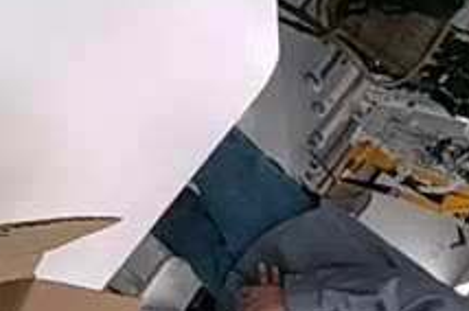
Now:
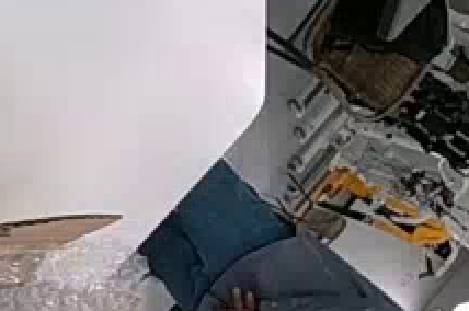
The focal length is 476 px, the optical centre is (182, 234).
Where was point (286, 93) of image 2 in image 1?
[301, 66]
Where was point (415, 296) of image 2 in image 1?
[447, 267]
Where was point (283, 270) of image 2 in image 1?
[308, 243]
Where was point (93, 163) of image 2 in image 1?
[98, 133]
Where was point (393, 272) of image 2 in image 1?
[423, 244]
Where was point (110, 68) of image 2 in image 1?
[107, 27]
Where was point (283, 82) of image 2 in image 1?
[298, 55]
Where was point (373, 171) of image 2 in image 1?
[397, 142]
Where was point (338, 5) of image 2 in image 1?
out of view
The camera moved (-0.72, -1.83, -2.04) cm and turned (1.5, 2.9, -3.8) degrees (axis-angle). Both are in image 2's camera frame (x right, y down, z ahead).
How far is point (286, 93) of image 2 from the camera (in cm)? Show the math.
In image 1: (301, 66)
Lens distortion: small
Corrected for the turn = (301, 66) rotated by (-1.5, -2.9, 3.8) degrees = (285, 89)
Disparity in y = 89 − 93 = -4 px, too small to triangulate
Depth ≈ 332.9 cm
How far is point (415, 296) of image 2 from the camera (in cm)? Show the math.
In image 1: (447, 267)
Lens distortion: small
Corrected for the turn = (447, 267) rotated by (-1.5, -2.9, 3.8) degrees = (414, 295)
Disparity in x = 414 − 415 = -1 px, too small to triangulate
Depth ≈ 735.4 cm
